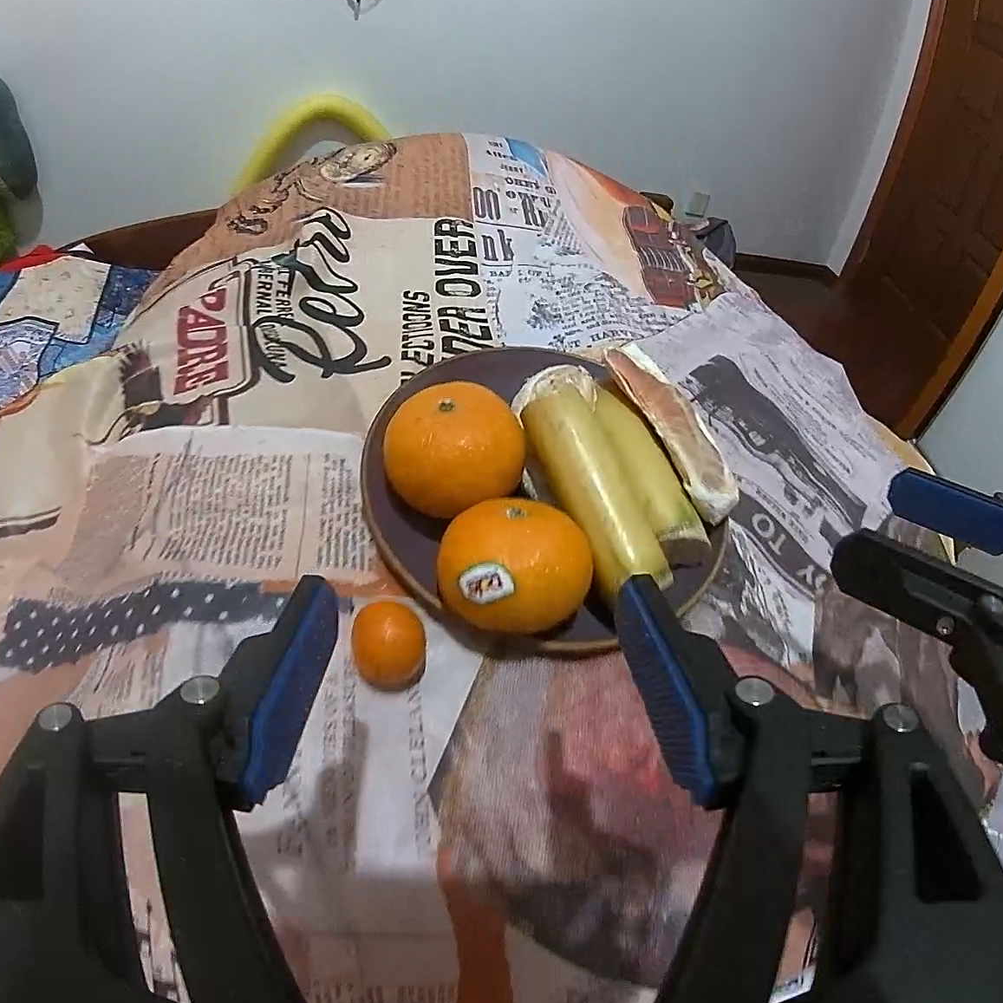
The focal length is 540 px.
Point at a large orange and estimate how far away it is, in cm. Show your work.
Position in the image: (452, 443)
Endpoints: (386, 474), (517, 420)
Size in pixels = sqrt((517 - 386)^2 + (474 - 420)^2) = 142 px
Actual size ≈ 6.3 cm
Distance = focal length * actual size / size in pixels = 540 * 6.3 / 142 = 24.0 cm
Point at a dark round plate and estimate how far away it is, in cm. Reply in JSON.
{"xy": [408, 537], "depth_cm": 23.8}
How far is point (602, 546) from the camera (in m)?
0.215
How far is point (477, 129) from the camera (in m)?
1.308
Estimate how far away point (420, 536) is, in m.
0.242
